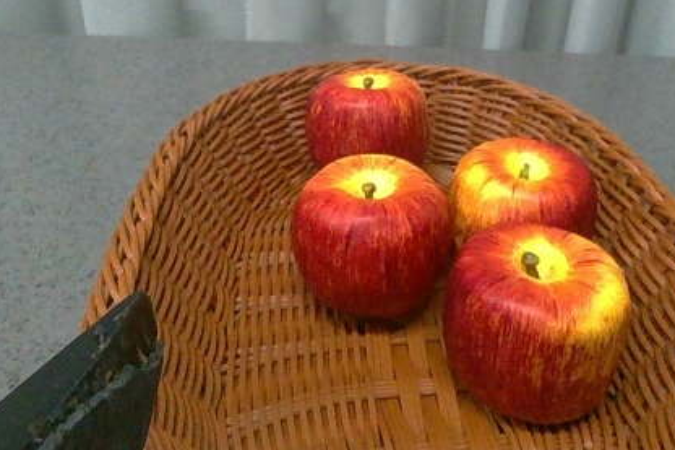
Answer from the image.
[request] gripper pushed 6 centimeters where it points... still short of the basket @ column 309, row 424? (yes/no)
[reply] Yes
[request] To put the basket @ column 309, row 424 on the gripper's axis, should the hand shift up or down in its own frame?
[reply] Down
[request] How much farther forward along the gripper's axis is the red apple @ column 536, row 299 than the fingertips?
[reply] Roughly 9.1 centimeters
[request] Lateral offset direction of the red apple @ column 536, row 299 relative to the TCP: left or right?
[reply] Right
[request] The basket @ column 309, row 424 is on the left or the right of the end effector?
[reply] Left
